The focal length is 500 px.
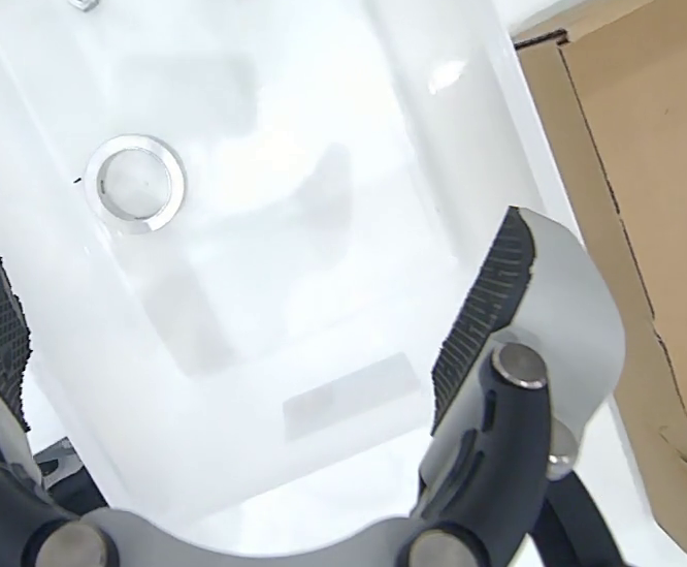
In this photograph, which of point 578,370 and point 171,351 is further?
point 171,351

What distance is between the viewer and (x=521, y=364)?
0.278 feet

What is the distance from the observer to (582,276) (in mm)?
99

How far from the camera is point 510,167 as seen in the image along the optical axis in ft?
0.89

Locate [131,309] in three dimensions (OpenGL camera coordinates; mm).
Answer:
(-119, -16, -261)

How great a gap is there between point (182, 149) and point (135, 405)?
150 mm

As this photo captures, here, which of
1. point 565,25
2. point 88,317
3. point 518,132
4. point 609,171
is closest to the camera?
point 518,132

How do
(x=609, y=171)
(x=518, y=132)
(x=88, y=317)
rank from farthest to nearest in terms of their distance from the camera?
(x=609, y=171) → (x=88, y=317) → (x=518, y=132)

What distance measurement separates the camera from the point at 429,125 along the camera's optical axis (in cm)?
25.7

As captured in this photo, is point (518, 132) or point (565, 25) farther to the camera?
point (565, 25)

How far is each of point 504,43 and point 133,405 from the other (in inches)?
10.22

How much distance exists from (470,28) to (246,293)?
0.18 meters

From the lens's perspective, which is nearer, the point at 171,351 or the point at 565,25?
the point at 565,25

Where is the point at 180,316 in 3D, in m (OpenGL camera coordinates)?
(-0.093, -0.019, -0.267)

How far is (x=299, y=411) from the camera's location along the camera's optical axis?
0.23 m

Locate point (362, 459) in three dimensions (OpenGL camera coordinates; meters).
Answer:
(0.008, -0.106, -0.314)

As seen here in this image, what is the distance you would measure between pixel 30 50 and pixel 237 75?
10.4cm

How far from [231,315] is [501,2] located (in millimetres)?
216

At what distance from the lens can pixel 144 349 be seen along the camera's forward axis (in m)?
0.27

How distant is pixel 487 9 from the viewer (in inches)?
6.06

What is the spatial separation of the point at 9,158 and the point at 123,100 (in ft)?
0.22

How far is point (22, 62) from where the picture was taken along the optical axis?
214 mm

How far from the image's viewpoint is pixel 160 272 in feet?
0.85
